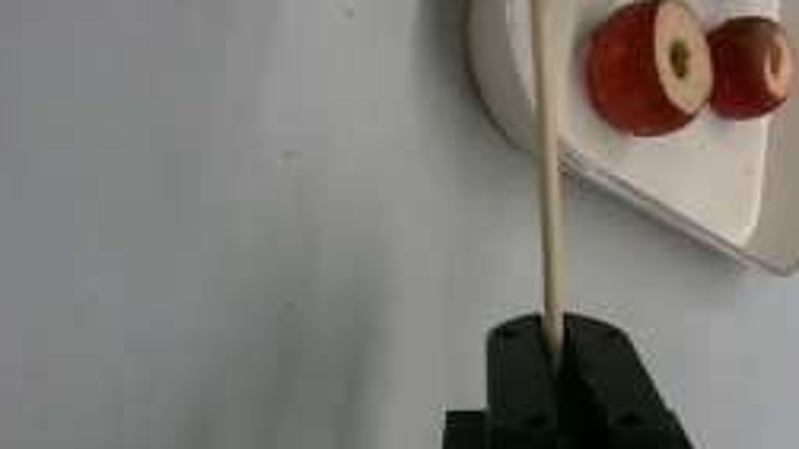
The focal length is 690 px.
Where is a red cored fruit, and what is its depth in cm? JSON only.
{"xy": [650, 78], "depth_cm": 15.3}
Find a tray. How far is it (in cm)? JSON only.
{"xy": [721, 176], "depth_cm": 21.3}
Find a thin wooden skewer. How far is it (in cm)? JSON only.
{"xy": [555, 332], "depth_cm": 9.6}
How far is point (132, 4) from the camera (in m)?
0.098
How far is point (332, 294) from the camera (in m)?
0.121
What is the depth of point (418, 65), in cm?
13.4
